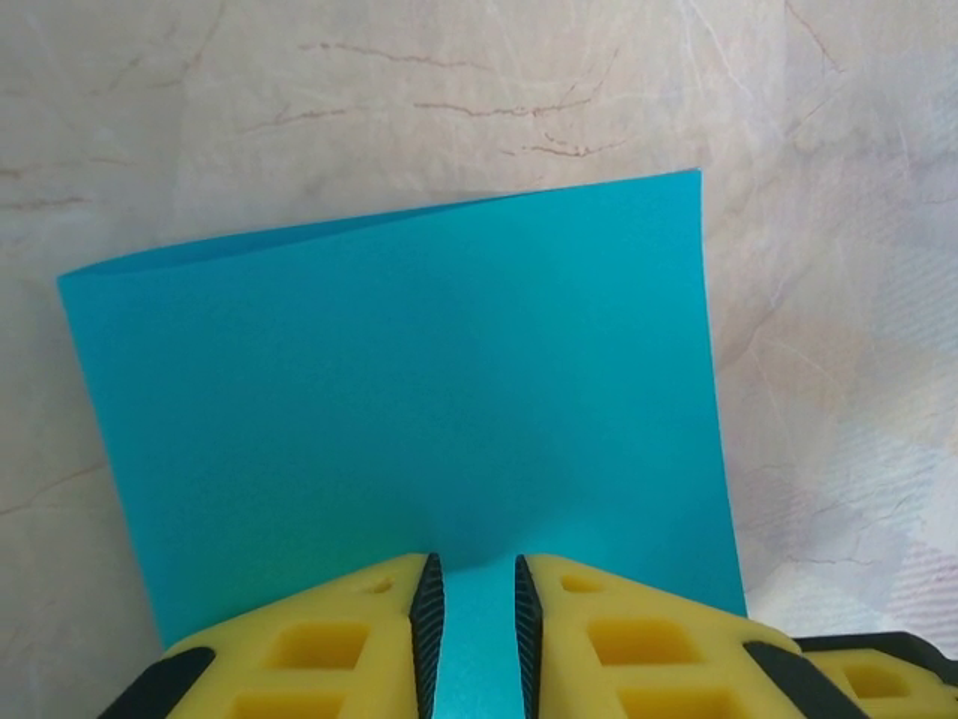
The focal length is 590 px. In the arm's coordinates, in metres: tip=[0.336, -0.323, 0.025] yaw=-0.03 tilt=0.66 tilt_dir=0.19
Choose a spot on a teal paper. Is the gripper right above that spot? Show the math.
Teal paper: at (473, 381)
Going straight down, the gripper lands at: (468, 577)
Offset right in the picture ≈ 0.000 m
Offset up in the picture ≈ 0.033 m
Picture right, in the arm's axes = (cos(yaw), sin(yaw)) = (cos(-0.03), sin(-0.03)) = (1.000, -0.030)
Picture up, in the arm's axes = (-sin(yaw), cos(yaw)) = (0.030, 1.000)
Move = offset right × picture right + offset up × picture up = 0.000 × (1.000, -0.030) + 0.033 × (0.030, 1.000) = (0.001, 0.033) m
Goal = tip + move = (0.336, -0.323) + (0.001, 0.033) = (0.337, -0.290) m
Distance to move = √(0.001² + 0.033²) = 0.033 m
Lined up (within 0.02 m)? 0.033 ≥ 0.02, so no
